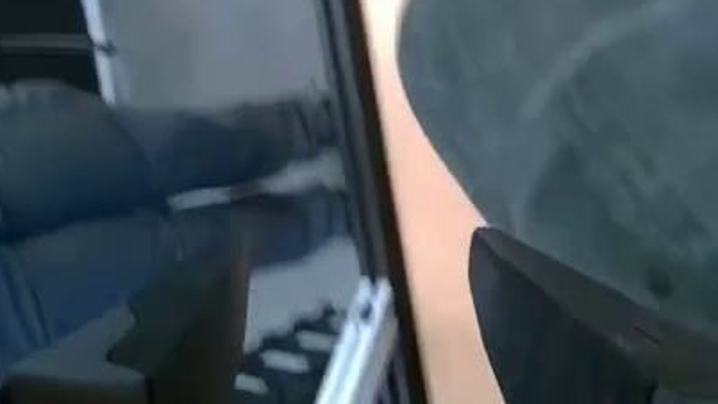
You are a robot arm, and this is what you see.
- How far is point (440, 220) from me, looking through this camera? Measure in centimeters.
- 30.4 cm.
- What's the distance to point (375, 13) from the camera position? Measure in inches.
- 11.9 in.
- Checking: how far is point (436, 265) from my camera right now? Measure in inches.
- I'd estimate 3.3 in.
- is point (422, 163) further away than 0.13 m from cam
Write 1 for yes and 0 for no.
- 1
